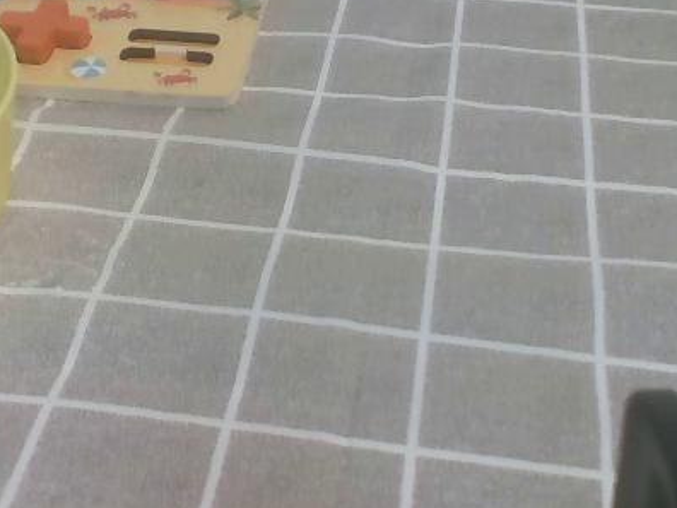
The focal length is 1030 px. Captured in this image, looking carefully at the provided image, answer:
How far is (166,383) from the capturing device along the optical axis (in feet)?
0.948

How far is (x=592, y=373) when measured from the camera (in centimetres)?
29.0

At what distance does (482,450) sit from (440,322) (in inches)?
1.87

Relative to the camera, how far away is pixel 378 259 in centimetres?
32.7

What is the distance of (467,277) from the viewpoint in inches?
12.60

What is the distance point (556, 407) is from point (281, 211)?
0.116m

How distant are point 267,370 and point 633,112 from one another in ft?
0.588

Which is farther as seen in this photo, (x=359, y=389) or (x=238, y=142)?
(x=238, y=142)

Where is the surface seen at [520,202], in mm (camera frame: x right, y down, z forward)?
(61, -17, 348)

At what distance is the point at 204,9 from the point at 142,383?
200mm

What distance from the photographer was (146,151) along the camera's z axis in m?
0.371

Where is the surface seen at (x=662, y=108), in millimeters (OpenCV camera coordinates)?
(118, -53, 386)

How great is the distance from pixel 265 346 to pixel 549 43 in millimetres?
197

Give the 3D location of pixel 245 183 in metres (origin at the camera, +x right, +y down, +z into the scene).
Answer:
(-0.032, -0.024, 0.356)

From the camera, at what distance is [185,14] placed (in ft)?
1.413

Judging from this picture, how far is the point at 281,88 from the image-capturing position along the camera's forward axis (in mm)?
400

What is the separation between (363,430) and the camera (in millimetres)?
276

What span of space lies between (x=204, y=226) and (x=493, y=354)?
10.6 centimetres

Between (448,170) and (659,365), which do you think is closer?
(659,365)

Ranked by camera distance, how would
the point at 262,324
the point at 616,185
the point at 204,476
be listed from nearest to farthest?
the point at 204,476 → the point at 262,324 → the point at 616,185

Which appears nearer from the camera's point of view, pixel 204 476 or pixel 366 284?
pixel 204 476

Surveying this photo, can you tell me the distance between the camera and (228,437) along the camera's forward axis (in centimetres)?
27.4

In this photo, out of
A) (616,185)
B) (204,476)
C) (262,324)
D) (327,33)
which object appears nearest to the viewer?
(204,476)
